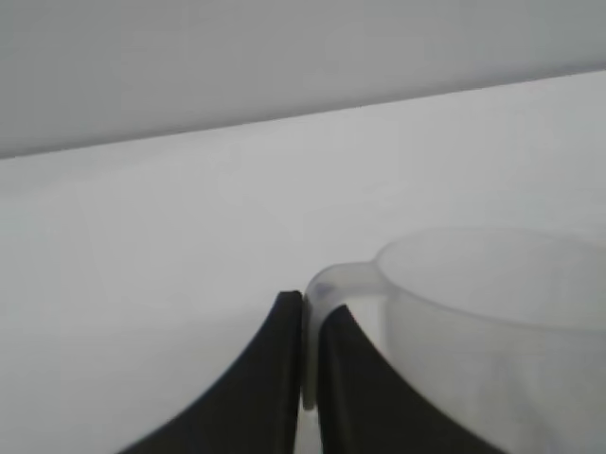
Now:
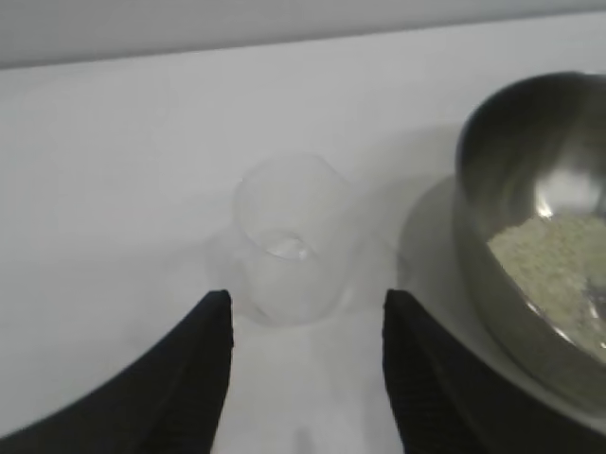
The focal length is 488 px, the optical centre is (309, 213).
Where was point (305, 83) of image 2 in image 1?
[476, 158]
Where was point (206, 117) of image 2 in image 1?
[330, 208]
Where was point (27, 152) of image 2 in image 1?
[99, 255]
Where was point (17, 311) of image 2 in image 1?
out of view
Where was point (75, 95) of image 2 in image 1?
[174, 181]
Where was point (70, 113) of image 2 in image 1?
[162, 203]
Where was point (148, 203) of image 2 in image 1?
[229, 340]
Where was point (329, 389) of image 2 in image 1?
out of view
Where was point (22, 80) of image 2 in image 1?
[122, 166]
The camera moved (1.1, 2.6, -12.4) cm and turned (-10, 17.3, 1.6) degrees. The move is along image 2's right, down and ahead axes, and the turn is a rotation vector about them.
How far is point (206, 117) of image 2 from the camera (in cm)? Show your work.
Same point in image 1: (330, 208)
Lens distortion: small
With the camera's turn undone = (330, 208) rotated by (10, -17.3, -1.6) degrees = (177, 121)
Disparity in x = 177 - 206 = -29 px
Pixels from centre = 177 - 309 = -132 px
Depth = (focal length · move right - pixels from centre · move ahead) / disparity = (488 · 1.1 - (-132) · (-12.4)) / (-29) = (536.8 - 1636.8) / (-29) = -1100 / (-29) = 37.9 cm
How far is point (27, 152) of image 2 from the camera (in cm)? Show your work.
Same point in image 1: (99, 255)
Lens distortion: small
With the camera's turn undone = (99, 255) rotated by (10, -17.3, -1.6) degrees = (-108, 178)
Disparity in x = -108 - 27 = -135 px
Pixels from centre = -108 - 309 = -417 px
Depth = (focal length · move right - pixels from centre · move ahead) / disparity = (488 · 1.1 - (-417) · (-12.4)) / (-135) = (536.8 - 5170.8) / (-135) = -4634 / (-135) = 34.3 cm
